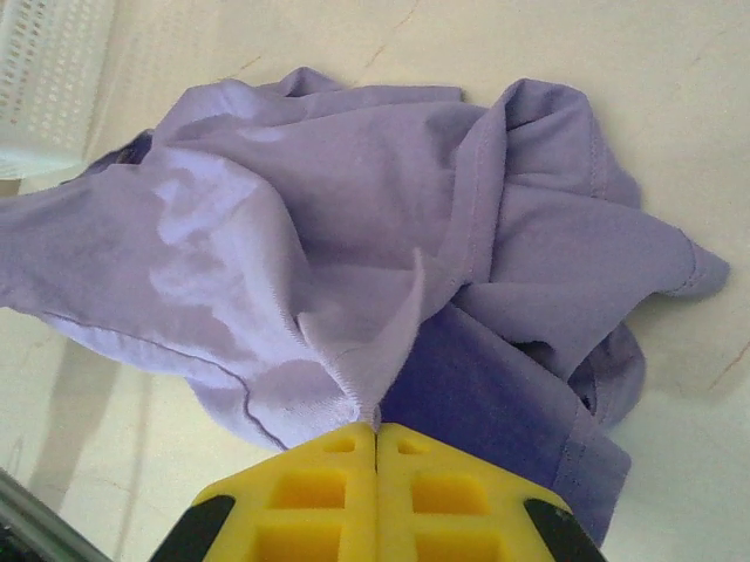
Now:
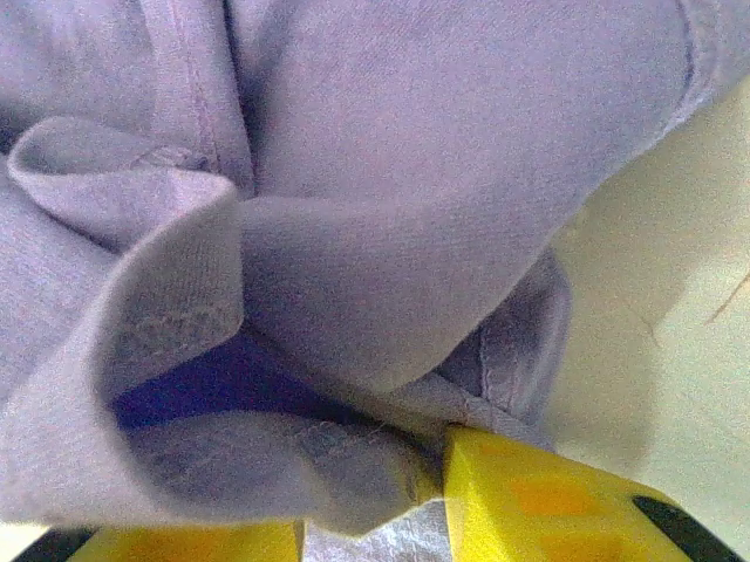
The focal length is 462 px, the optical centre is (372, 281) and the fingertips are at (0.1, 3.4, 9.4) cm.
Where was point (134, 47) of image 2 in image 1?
[439, 215]
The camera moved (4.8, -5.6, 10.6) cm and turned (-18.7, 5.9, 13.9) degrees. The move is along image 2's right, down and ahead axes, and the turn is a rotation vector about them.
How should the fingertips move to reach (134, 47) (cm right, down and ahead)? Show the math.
Match in image 1: (439, 215)
Lens distortion: small
Corrected for the turn = (439, 215) rotated by (18.7, -5.9, -13.9) degrees = (357, 40)
Parallax in x = 357 - 134 = 223 px
Pixels from centre = 357 - 372 = -15 px
Depth = (focal length * move right - pixels from centre * move ahead) / parallax = (462 * 4.8 - (-15) * 10.6) / 223 = (2217.6 - (-159)) / 223 = 2376.6 / 223 = 10.7 cm
Right of the camera = (x - centre x) * depth / focal length = (134 - 372) * 10.7 / 462 = -5.5 cm
Down from the camera = (y - centre y) * depth / focal length = (47 - 281) * 10.7 / 462 = -5.4 cm
From the fingertips = (right, down, depth) - fingertips = (-5.5, -5.4, 10.7) - (0.1, 3.4, 9.4) = (-5.6, -8.8, 1.3) cm
If I closed now, would that point be between the fingertips? no
